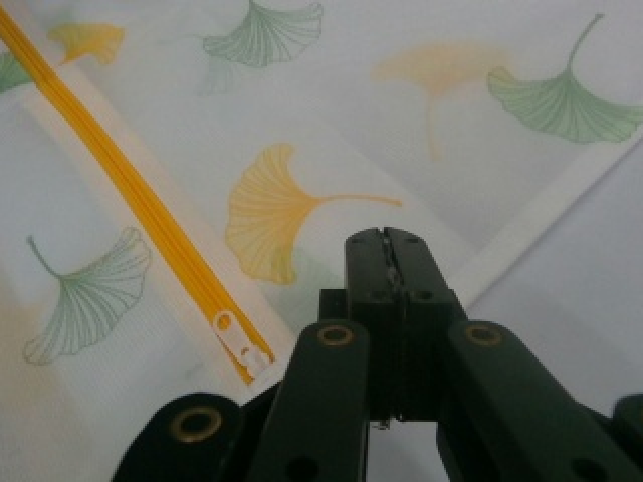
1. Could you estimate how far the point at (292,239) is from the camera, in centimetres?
Around 15.5 cm
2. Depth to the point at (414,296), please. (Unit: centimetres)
Around 7.3 cm
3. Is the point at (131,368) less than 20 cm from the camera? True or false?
True
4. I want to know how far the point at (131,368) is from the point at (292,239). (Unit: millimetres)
Around 68 mm
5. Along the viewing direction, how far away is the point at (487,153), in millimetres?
Around 155 mm
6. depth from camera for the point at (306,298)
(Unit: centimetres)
Around 14.6 cm
